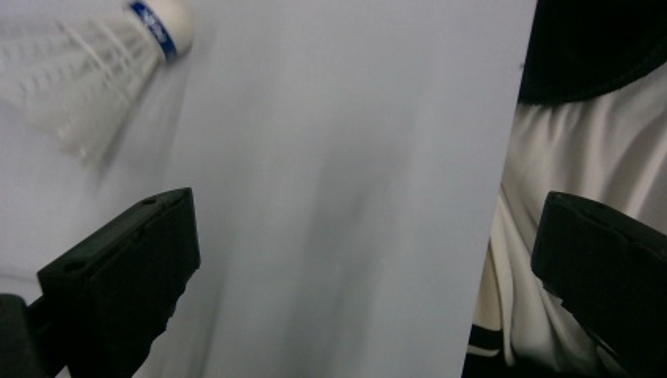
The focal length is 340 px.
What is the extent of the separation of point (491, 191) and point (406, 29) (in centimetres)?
9.6

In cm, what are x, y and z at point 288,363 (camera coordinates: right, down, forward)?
(-2.2, 8.5, 16.7)

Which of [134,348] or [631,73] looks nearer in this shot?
[134,348]

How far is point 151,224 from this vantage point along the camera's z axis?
0.071 meters

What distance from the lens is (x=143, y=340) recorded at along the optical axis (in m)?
0.069

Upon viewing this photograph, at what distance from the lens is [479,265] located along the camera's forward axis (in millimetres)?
178

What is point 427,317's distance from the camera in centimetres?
17.5

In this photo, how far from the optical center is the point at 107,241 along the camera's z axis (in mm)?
63

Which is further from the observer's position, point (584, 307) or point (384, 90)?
point (384, 90)

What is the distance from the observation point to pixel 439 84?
178 millimetres

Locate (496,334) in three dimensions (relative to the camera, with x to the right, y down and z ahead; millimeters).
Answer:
(116, 104, 243)

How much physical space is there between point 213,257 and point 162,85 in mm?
86

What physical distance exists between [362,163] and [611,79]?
144mm

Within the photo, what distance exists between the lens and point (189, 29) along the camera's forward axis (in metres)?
0.156

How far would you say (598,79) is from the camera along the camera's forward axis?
187mm

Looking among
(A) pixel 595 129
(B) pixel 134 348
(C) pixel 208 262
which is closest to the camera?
(B) pixel 134 348
